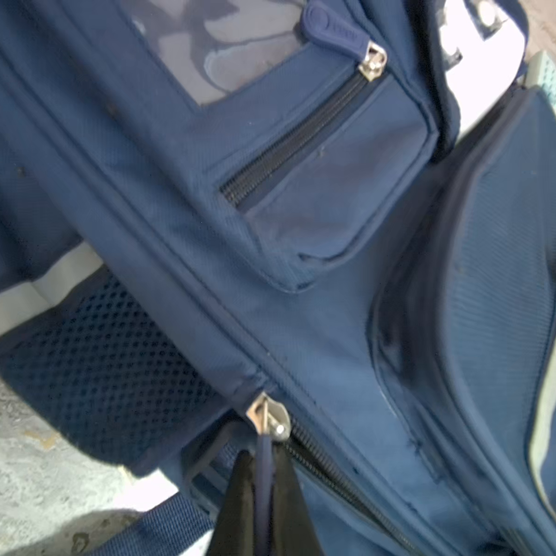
> Where is the zip at pixel x=330, y=31 vertically relative to where my hand is pointing, in the wrist camera image (inches)? Roughly is fine.
up by 5 inches
> What is the forward (approach-axis) distance from the jaw tips to the zip at pixel x=330, y=31 (inches)? Roughly is fine.
4 inches
> Sideways, where's the zip at pixel x=330, y=31 compared to the fingertips (inches)? Roughly is fine.
right by 1 inch
